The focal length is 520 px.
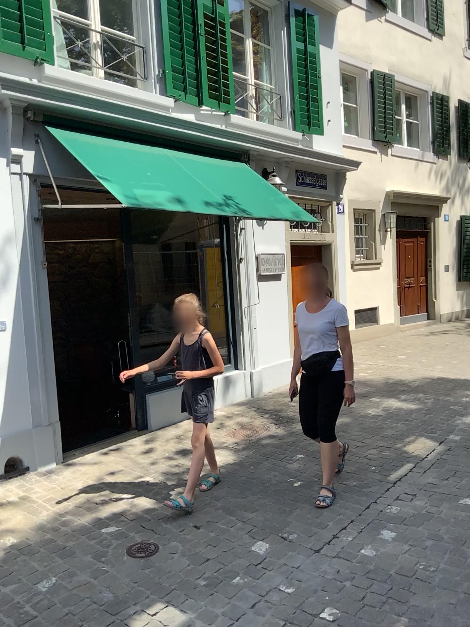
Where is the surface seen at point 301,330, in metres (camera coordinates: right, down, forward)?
(0.45, 0.13, 3.59)

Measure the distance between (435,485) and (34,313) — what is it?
3363 mm

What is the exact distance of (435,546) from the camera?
288cm

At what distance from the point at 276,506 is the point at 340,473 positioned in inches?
27.8

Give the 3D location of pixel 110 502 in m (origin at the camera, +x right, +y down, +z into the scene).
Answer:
(-0.89, 1.35, 3.70)

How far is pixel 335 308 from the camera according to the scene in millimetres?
3617

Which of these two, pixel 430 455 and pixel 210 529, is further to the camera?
pixel 430 455

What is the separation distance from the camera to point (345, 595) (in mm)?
2525

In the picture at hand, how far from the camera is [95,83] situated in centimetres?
480

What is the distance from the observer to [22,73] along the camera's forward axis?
4129mm

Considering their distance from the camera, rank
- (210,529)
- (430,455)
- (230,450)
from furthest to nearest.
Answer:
(230,450) > (430,455) > (210,529)

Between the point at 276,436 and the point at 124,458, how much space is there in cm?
140

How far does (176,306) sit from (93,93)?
2.34m

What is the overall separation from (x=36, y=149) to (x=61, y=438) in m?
2.47

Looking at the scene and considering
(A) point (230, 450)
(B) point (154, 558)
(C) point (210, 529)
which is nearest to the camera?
(B) point (154, 558)

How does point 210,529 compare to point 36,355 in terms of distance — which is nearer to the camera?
point 210,529

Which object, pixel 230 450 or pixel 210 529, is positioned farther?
pixel 230 450

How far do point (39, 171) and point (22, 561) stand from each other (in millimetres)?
2976

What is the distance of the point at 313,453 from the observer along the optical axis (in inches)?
174

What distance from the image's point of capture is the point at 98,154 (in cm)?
452

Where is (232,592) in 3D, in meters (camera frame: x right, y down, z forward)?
(-0.02, 1.40, 2.59)

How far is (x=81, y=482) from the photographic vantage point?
4.09 metres

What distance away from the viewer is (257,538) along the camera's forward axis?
310 cm
